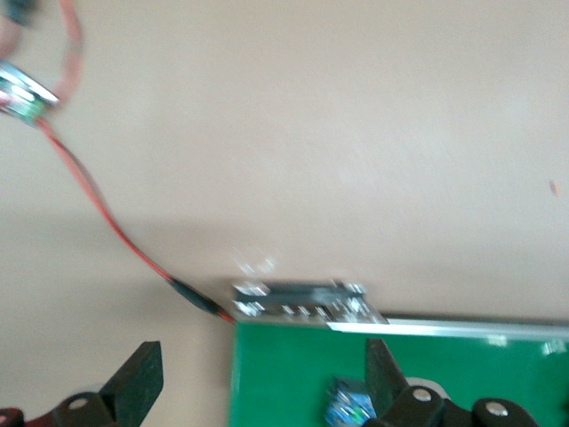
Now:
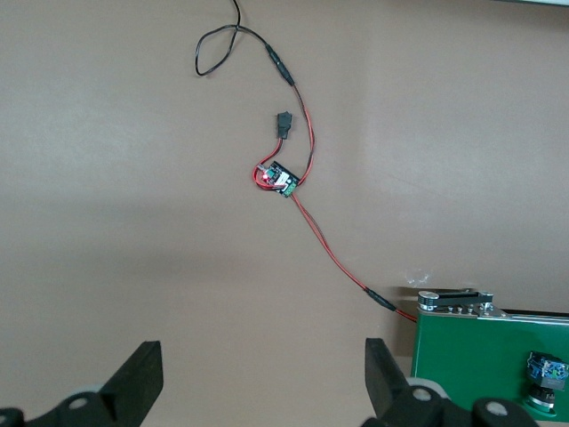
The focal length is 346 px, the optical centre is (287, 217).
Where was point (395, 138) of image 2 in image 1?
[213, 39]
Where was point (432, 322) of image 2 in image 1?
[255, 333]
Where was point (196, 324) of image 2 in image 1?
out of view
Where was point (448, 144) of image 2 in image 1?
[298, 54]
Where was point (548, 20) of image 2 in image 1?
out of view
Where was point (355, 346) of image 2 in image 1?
hidden
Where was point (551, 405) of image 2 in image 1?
out of view
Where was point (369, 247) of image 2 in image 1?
[175, 213]
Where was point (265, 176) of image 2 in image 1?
out of view
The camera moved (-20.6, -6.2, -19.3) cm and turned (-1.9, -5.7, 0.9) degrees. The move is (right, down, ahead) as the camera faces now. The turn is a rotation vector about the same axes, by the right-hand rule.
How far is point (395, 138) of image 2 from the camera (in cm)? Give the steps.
In image 1: (213, 39)
Lens distortion: small
Without the rotation = (213, 39) rotated by (1.9, 5.7, -0.9) degrees = (245, 28)
Disparity in x = 245 − 395 = -150 px
Pixels from centre = 245 − 287 = -42 px
Depth = (focal length × move right − pixels from centre × move ahead) / disparity = (346 × (-20.6) − (-42) × (-19.3)) / (-150) = (-7127.6 − 810.6) / (-150) = -7938.2 / (-150) = 52.9 cm
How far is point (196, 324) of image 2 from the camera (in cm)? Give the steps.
In image 1: out of view, so can't triangulate
Estimated depth ≈ 55.4 cm
